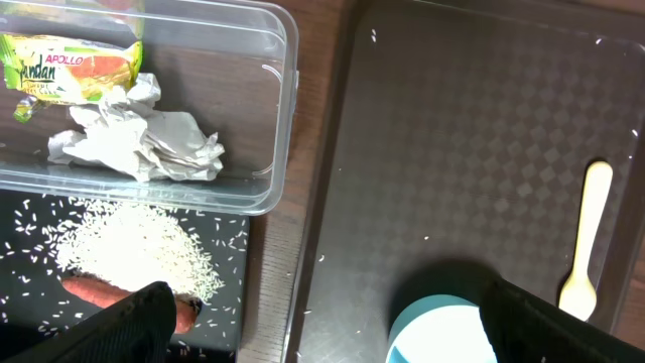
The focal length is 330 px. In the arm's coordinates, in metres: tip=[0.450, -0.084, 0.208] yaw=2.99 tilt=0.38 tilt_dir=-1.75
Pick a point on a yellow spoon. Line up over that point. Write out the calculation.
Yellow spoon: at (576, 295)
Going straight down, the gripper lands at: (320, 200)
Gap right in the image ≈ 0.244 m
Gap up in the image ≈ -0.086 m
Image right, in the arm's axes = (cos(yaw), sin(yaw)) = (cos(2.99), sin(2.99)) = (-0.989, 0.151)
Image up, in the arm's axes = (-sin(yaw), cos(yaw)) = (-0.151, -0.989)
Move = gap right · image right + gap up · image up = 0.244 · (-0.989, 0.151) + (-0.086) · (-0.151, -0.989) = (-0.228, 0.122) m
New position = tip + move = (0.450, -0.084) + (-0.228, 0.122) = (0.222, 0.038) m
Distance to move = √((-0.228)² + 0.122²) = 0.259 m
Lined up before moving (within 0.02 m)? 0.259 ≥ 0.02, so no
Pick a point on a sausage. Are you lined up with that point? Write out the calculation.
Sausage: at (93, 290)
Going straight down, the gripper lands at: (320, 200)
Gap right in the image ≈ -0.216 m
Gap up in the image ≈ -0.089 m
Image right, in the arm's axes = (cos(yaw), sin(yaw)) = (cos(2.99), sin(2.99)) = (-0.989, 0.151)
Image up, in the arm's axes = (-sin(yaw), cos(yaw)) = (-0.151, -0.989)
Move = gap right · image right + gap up · image up = -0.216 · (-0.989, 0.151) + (-0.089) · (-0.151, -0.989) = (0.227, 0.055) m
New position = tip + move = (0.450, -0.084) + (0.227, 0.055) = (0.677, -0.029) m
Distance to move = √(0.227² + 0.055²) = 0.234 m
Lined up (within 0.02 m)? 0.234 ≥ 0.02, so no
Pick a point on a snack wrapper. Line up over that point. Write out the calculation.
Snack wrapper: at (63, 70)
Going straight down, the gripper lands at: (320, 200)
Gap right in the image ≈ -0.222 m
Gap up in the image ≈ 0.113 m
Image right, in the arm's axes = (cos(yaw), sin(yaw)) = (cos(2.99), sin(2.99)) = (-0.989, 0.151)
Image up, in the arm's axes = (-sin(yaw), cos(yaw)) = (-0.151, -0.989)
Move = gap right · image right + gap up · image up = -0.222 · (-0.989, 0.151) + 0.113 · (-0.151, -0.989) = (0.202, -0.145) m
New position = tip + move = (0.450, -0.084) + (0.202, -0.145) = (0.652, -0.229) m
Distance to move = √(0.202² + (-0.145)²) = 0.249 m
Lined up before moving (within 0.02 m)? 0.249 ≥ 0.02, so no
